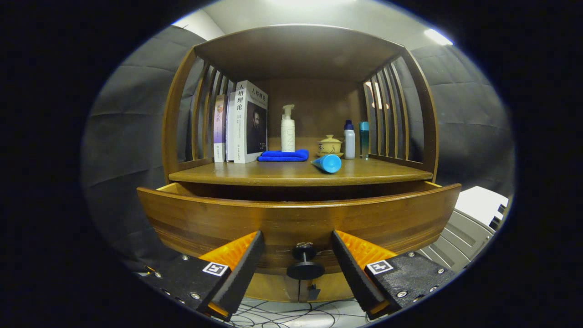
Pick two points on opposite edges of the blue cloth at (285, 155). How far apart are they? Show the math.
Actual span: about 14.1 cm
Opposite edges: (257, 157), (308, 155)
Apparent span = sqrt((308 - 257)^2 + (157 - 155)^2) = 51 px
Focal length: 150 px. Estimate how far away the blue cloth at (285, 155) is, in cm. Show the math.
Distance = focal length * actual span / apparent span = 150 * 14.1 / 51 = 41.5 cm
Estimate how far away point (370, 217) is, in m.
0.14
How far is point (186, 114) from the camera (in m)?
0.71
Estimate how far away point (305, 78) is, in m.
0.49
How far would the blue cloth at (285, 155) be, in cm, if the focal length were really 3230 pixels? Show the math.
Distance = focal length * actual span / apparent span = 3230 * 14.1 / 51 = 893.0 cm
